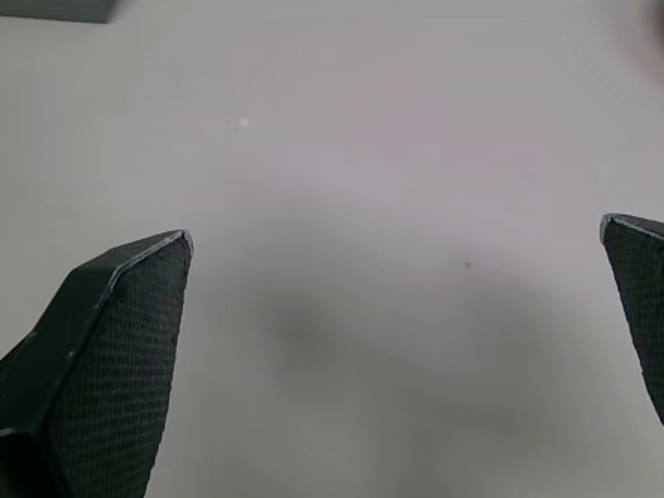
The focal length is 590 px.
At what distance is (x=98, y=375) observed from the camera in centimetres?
6.7

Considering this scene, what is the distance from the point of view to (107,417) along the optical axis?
0.07 meters

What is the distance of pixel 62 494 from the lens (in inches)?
2.41

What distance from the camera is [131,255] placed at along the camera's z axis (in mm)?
82

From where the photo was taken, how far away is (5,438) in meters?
0.06

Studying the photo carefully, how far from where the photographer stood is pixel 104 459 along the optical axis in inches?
2.68

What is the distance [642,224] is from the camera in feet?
0.30
